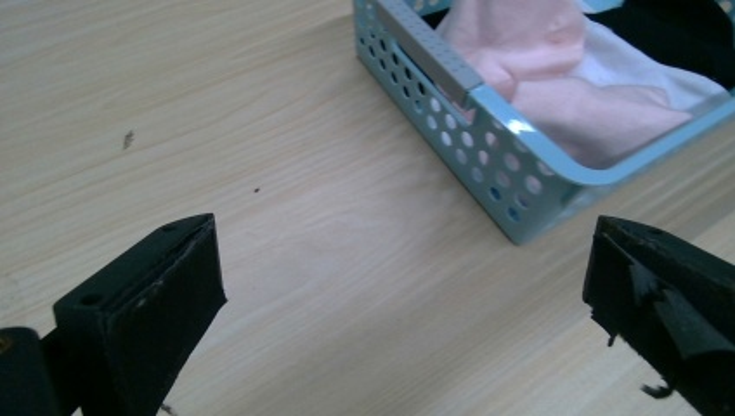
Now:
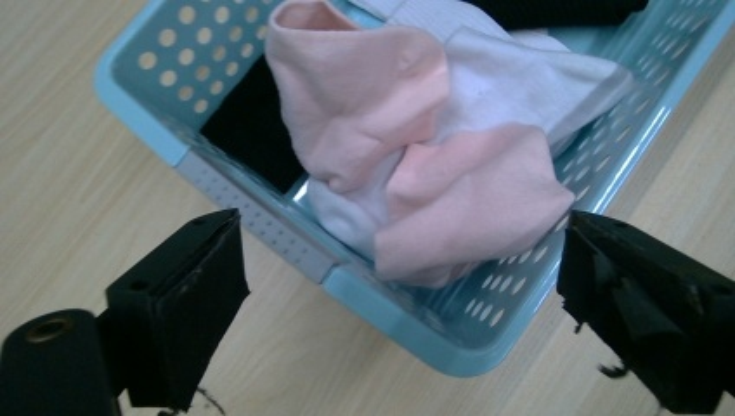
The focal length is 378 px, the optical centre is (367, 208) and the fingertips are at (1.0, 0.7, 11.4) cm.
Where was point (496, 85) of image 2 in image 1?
[615, 78]
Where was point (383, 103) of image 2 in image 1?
[526, 50]
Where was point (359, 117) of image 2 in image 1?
[504, 52]
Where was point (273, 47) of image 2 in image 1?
out of view
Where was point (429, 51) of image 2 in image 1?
[575, 24]
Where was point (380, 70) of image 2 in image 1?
[536, 19]
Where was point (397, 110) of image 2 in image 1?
[535, 58]
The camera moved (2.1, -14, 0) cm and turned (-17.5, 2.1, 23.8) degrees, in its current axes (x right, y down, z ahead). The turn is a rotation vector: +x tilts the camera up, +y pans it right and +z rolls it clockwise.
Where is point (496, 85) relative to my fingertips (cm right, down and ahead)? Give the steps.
Match in image 1: (615, 78)
Lens distortion: small
Corrected for the turn = (615, 78) rotated by (17.5, -2.1, -23.8) degrees = (534, -177)
Shift in y = -177 - 85 = -262 px
Pixels from centre = -177 - 208 = -385 px
Depth = (focal length * move down - pixels from centre * move ahead) / shift = (378 * (-14) - (-385) * 0) / (-262) = (-5292 - 0) / (-262) = -5292 / (-262) = 20.2 cm
Right of the camera = (x - centre x) * depth / focal length = (496 - 367) * 20.2 / 378 = 6.9 cm
Down from the camera = (y - centre y) * depth / focal length = (85 - 208) * 20.2 / 378 = -6.6 cm
From the fingertips = (right, down, depth) - fingertips = (6.9, -6.6, 20.2) - (1.0, 0.7, 11.4) = (5.9, -7.3, 8.8) cm
Between the fingers? no
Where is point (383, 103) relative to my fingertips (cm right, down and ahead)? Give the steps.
Match in image 1: (526, 50)
Lens distortion: small
Corrected for the turn = (526, 50) rotated by (17.5, -2.1, -23.8) degrees = (424, -170)
Shift in y = -170 - 103 = -273 px
Pixels from centre = -170 - 208 = -378 px
Depth = (focal length * move down - pixels from centre * move ahead) / shift = (378 * (-14) - (-378) * 0) / (-273) = (-5292 - 0) / (-273) = -5292 / (-273) = 19.4 cm
Right of the camera = (x - centre x) * depth / focal length = (383 - 367) * 19.4 / 378 = 0.8 cm
Down from the camera = (y - centre y) * depth / focal length = (103 - 208) * 19.4 / 378 = -5.4 cm
From the fingertips = (right, down, depth) - fingertips = (0.8, -5.4, 19.4) - (1.0, 0.7, 11.4) = (-0.2, -6.1, 8.0) cm
Between the fingers? no
